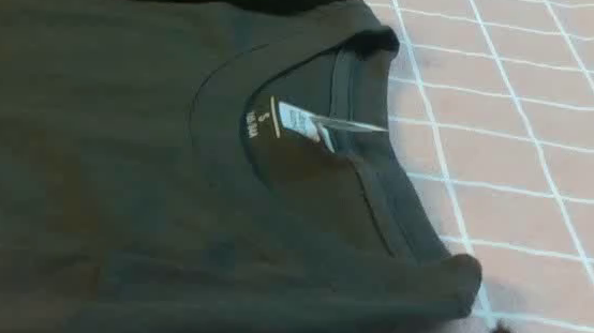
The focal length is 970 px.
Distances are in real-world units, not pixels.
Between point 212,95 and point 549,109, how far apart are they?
0.169 m

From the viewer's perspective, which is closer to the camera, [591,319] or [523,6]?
[591,319]

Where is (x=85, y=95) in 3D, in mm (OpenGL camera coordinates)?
(-89, 30, -403)

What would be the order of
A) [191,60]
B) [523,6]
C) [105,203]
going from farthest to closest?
[523,6]
[191,60]
[105,203]

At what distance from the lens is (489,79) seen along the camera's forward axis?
49.4 centimetres

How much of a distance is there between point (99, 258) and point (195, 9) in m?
0.192

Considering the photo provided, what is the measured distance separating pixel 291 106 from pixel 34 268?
149 mm

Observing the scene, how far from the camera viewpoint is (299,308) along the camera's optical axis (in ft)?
1.007

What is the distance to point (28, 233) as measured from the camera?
328 millimetres

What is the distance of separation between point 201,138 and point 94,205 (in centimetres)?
6.2

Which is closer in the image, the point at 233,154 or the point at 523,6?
the point at 233,154

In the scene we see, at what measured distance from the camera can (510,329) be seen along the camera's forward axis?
343 mm

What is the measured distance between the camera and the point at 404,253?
35.9 cm

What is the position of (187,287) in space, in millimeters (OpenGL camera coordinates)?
(-36, -40, -315)

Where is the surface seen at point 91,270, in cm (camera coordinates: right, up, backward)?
(-6.7, -3.4, -31.5)

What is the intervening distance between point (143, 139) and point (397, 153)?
0.110 m

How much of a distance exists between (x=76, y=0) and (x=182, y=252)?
0.184m

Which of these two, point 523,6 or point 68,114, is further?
point 523,6

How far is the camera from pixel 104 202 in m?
0.350

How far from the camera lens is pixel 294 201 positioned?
37.4cm

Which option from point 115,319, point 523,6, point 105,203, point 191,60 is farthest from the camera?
point 523,6

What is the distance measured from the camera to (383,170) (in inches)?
15.74

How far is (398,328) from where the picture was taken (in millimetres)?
320
